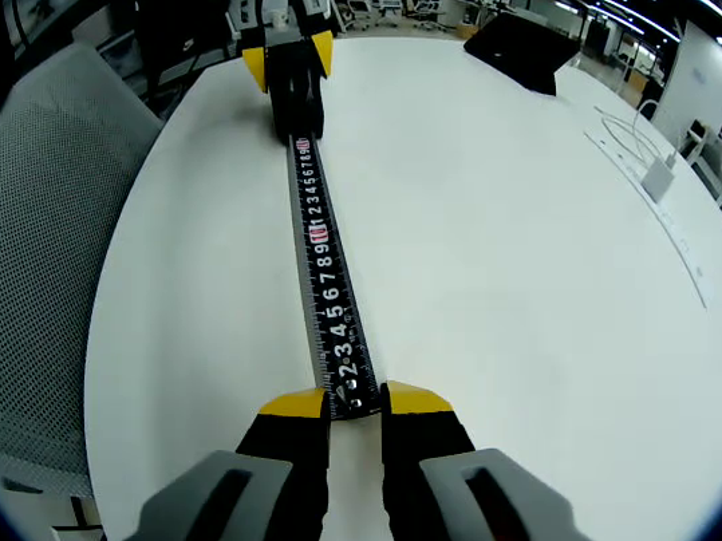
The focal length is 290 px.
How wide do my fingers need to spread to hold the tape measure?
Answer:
0.03 m.
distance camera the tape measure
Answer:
0.14 m.
